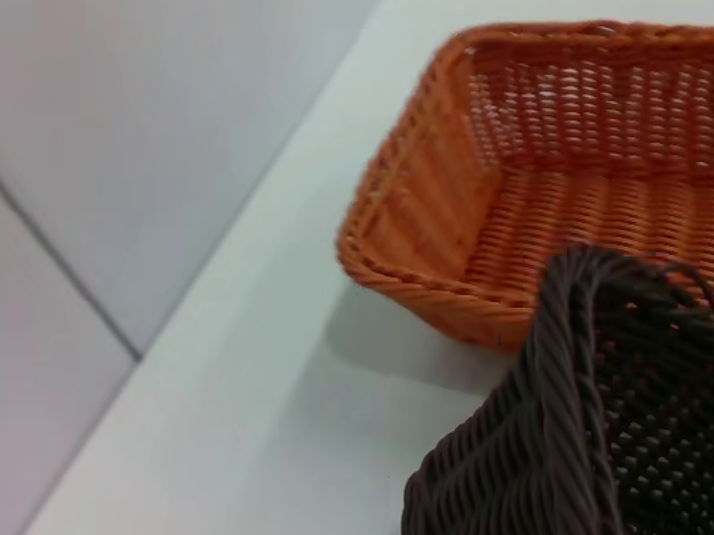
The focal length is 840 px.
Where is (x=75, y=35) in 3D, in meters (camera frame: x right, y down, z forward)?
(-0.169, -0.140, 0.521)

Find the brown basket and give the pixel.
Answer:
(598, 487)

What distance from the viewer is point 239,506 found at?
1.615 feet

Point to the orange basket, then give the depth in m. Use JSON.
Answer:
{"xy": [612, 182], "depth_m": 0.569}

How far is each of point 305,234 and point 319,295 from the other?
0.070 metres

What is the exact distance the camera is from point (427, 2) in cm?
77.8

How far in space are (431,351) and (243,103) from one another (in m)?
0.257

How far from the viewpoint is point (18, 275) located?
503 mm

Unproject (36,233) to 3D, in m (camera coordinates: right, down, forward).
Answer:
(-0.189, -0.020, 0.510)

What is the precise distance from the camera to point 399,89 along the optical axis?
2.327ft

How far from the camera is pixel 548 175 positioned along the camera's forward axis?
1.937 feet

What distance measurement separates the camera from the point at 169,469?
52.4cm

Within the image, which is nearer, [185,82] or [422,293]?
[422,293]

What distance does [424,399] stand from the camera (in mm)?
508

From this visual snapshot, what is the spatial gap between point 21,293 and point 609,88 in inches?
15.08

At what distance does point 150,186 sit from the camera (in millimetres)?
584

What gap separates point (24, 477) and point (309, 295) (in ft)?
0.701
